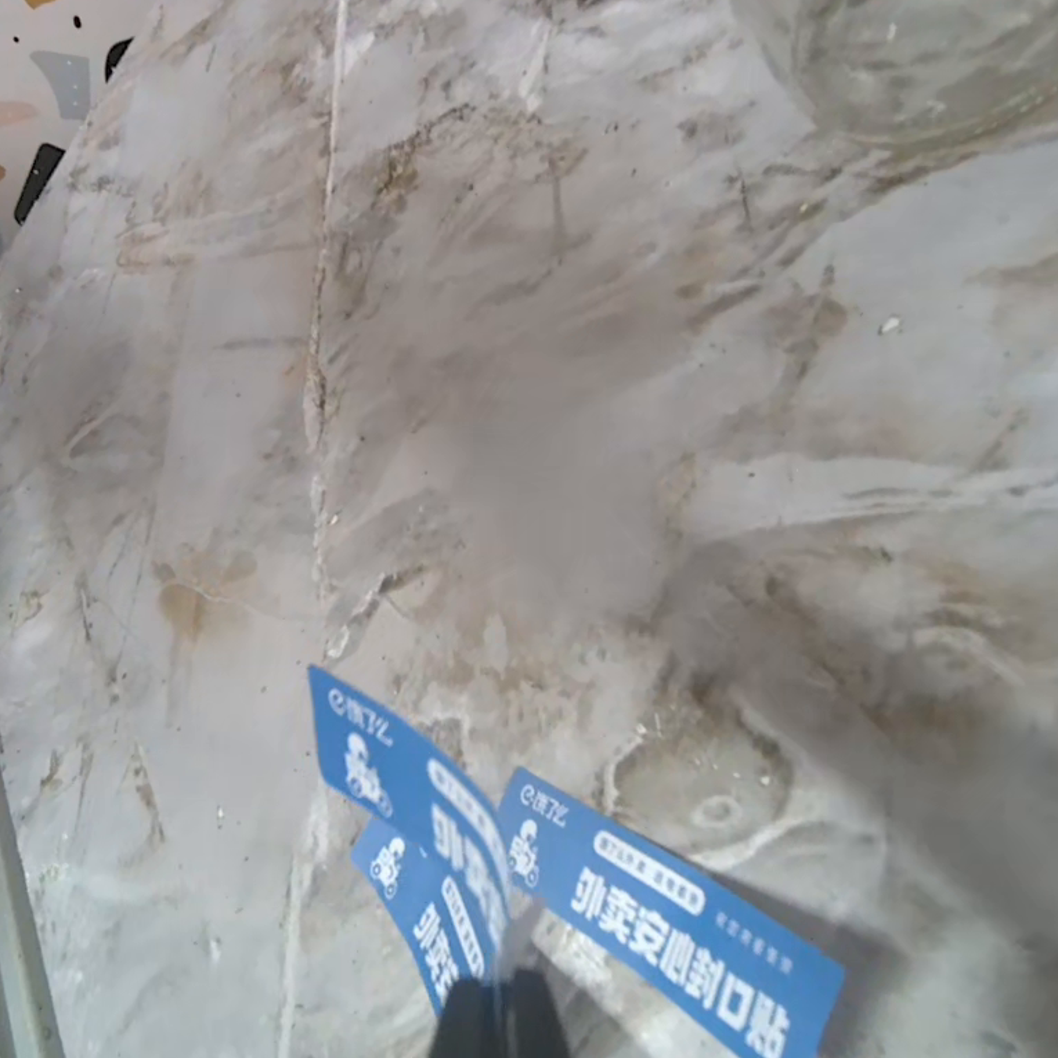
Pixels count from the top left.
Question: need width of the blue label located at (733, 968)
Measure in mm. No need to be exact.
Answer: Approximately 21 millimeters

